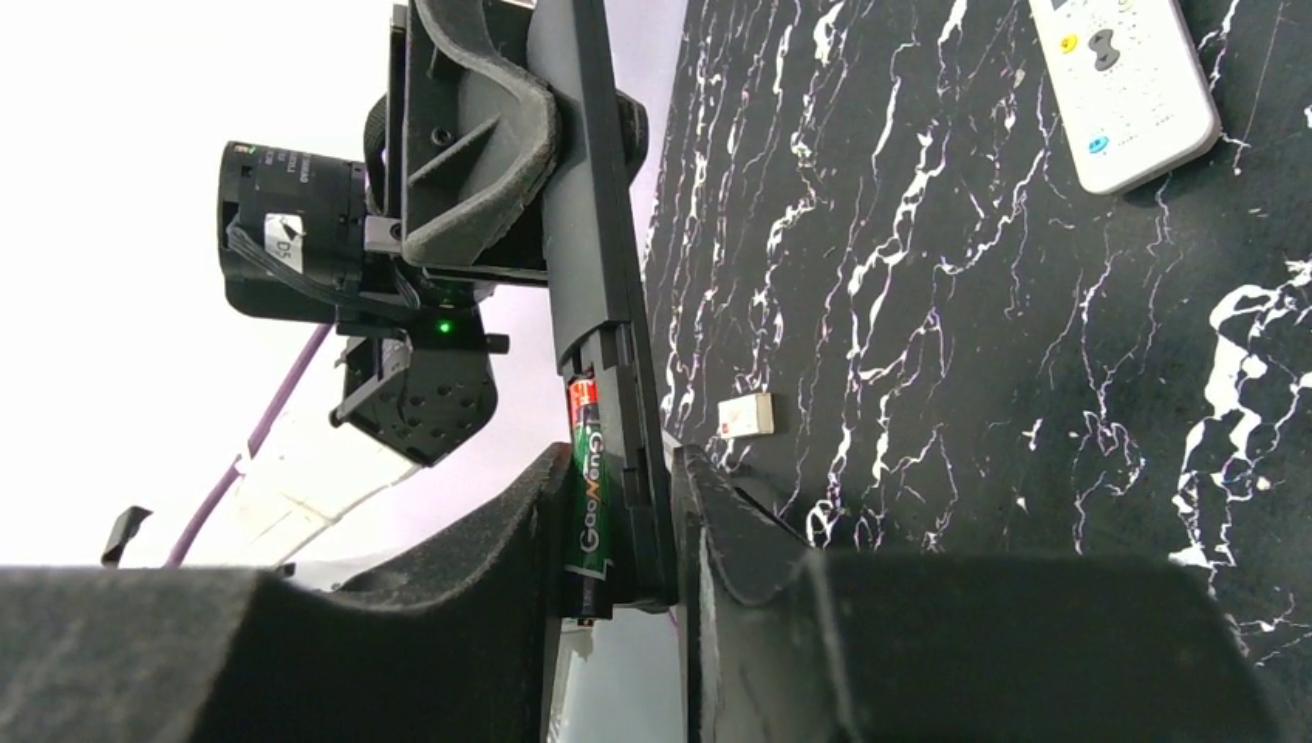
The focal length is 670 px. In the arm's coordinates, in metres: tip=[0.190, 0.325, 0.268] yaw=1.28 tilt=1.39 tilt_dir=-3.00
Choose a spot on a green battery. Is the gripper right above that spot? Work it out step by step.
Green battery: pixel (585, 602)
Going straight down, the gripper lands at: (1234, 482)
Offset right in the image ≈ 0.014 m, after correcting for the viewing angle (in raw pixels, the point is left of the landing spot)
Offset up in the image ≈ -0.028 m
Image right, in the arm's axes = (cos(yaw), sin(yaw)) = (cos(1.28), sin(1.28)) = (0.287, 0.958)
Image up, in the arm's axes = (-sin(yaw), cos(yaw)) = (-0.958, 0.287)
Move = offset right × image right + offset up × image up = 0.014 × (0.287, 0.958) + (-0.028) × (-0.958, 0.287) = (0.031, 0.005) m
New position = tip + move = (0.190, 0.325) + (0.031, 0.005) = (0.221, 0.330) m
Distance to move = √(0.031² + 0.005²) = 0.031 m
Lined up (within 0.02 m)? 0.031 ≥ 0.02, so no
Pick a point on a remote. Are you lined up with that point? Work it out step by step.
Remote: pixel (1141, 119)
Going straight down, the gripper lands at: (1234, 482)
Offset right in the image ≈ 0.005 m, after correcting for the viewing angle (in raw pixels, the point is left of the landing spot)
Offset up in the image ≈ 0.145 m
Image right, in the arm's axes = (cos(yaw), sin(yaw)) = (cos(1.28), sin(1.28)) = (0.287, 0.958)
Image up, in the arm's axes = (-sin(yaw), cos(yaw)) = (-0.958, 0.287)
Move = offset right × image right + offset up × image up = 0.005 × (0.287, 0.958) + 0.145 × (-0.958, 0.287) = (-0.137, 0.046) m
New position = tip + move = (0.190, 0.325) + (-0.137, 0.046) = (0.053, 0.371) m
Distance to move = √((-0.137)² + 0.046²) = 0.145 m
Lined up (within 0.02 m)? 0.145 ≥ 0.02, so no
